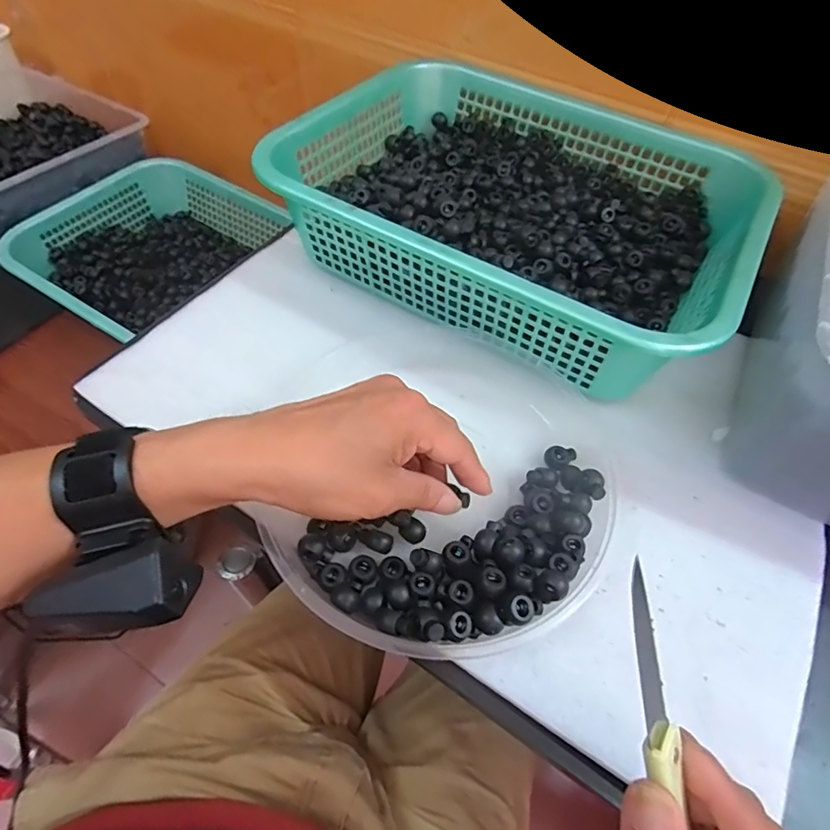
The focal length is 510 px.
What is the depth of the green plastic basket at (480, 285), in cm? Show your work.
Edge pixels: (257, 143), (746, 306)
Physical span ≈ 46.6 cm
Span in pixels = √((746 - 257)² + (306 - 143)²) = 515 px
Distance from the camera = focal length × physical span / span in pixels = 510 × 46.6 / 515 = 46.1 cm
